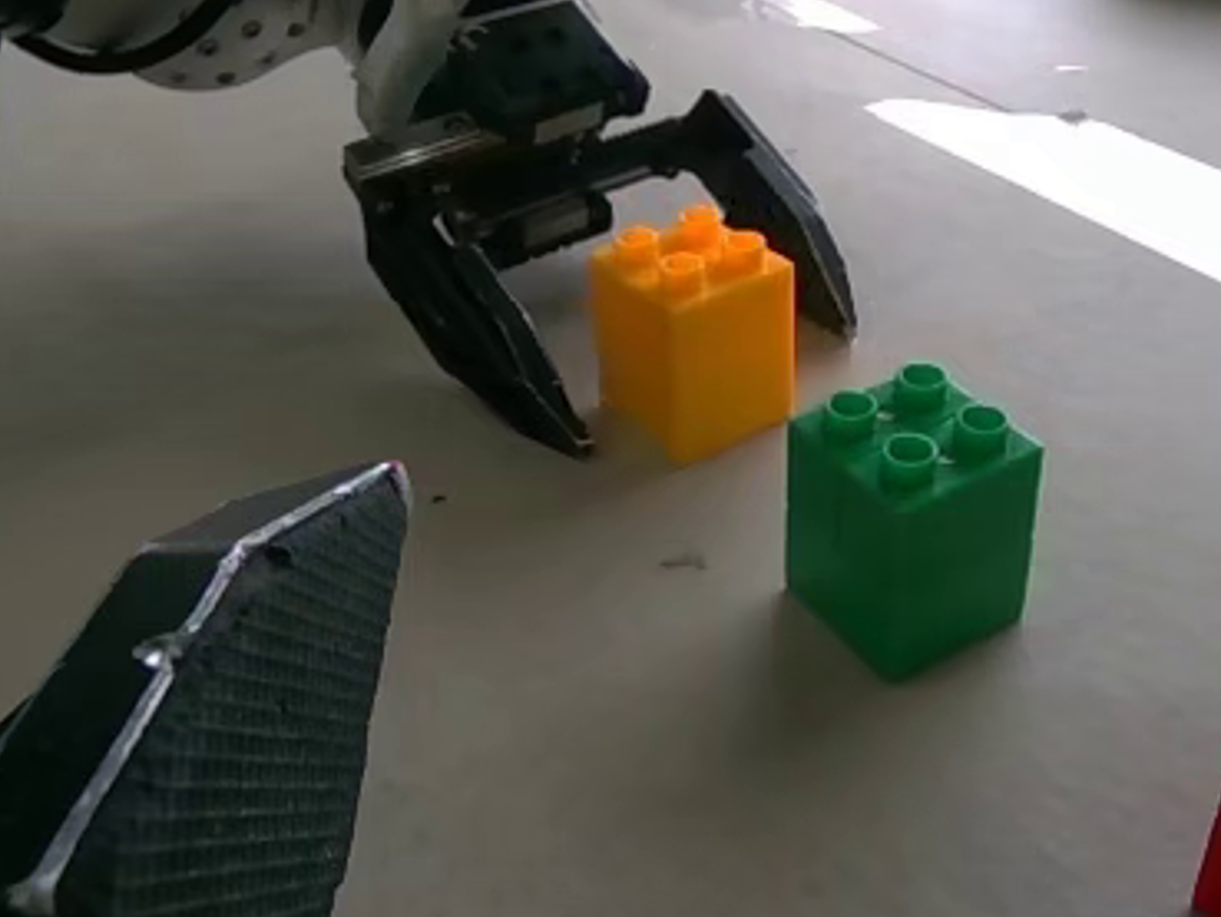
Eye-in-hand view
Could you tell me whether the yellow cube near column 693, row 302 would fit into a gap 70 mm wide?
Yes
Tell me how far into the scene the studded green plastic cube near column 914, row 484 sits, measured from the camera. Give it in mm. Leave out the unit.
208
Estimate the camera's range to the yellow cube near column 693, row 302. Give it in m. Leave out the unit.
0.261
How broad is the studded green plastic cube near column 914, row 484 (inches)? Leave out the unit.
1.7
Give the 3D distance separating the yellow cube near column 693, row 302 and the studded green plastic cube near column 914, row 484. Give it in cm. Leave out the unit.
7.2
